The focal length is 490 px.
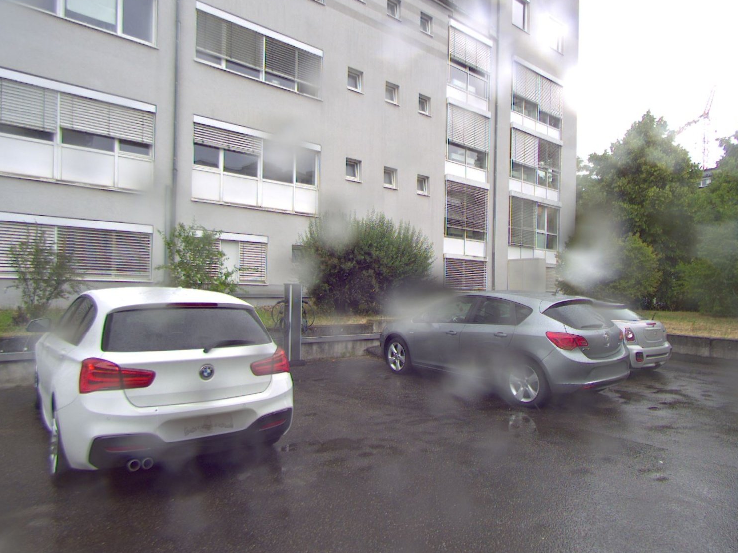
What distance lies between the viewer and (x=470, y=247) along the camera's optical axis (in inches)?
841

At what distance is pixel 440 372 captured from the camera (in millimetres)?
8409

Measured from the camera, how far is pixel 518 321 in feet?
21.4

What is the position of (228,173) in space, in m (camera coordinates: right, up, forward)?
(-4.10, 2.90, 14.65)

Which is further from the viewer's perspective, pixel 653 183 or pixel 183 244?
pixel 653 183

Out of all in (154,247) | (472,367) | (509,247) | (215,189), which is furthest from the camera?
(509,247)

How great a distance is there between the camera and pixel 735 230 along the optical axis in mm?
15824

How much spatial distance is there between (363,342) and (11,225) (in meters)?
8.47

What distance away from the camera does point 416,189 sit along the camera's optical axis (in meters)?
19.3

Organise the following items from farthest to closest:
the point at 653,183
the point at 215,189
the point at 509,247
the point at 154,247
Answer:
the point at 653,183 → the point at 509,247 → the point at 215,189 → the point at 154,247

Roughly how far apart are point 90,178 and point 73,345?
34.0ft

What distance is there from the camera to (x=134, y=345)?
11.8 feet

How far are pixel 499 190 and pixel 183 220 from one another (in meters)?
14.4

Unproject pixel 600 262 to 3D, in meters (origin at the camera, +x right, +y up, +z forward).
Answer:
(9.35, 0.55, 19.49)

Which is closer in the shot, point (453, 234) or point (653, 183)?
point (453, 234)

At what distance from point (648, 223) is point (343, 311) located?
2705cm

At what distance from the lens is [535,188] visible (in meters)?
24.6

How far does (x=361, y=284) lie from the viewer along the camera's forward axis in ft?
40.3

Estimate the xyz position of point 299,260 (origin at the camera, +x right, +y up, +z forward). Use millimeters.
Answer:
(-1662, 378, 11855)

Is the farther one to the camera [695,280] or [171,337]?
[695,280]

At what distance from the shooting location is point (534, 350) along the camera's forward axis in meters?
6.24

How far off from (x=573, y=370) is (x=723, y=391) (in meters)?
5.28

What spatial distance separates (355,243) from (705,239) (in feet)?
43.3
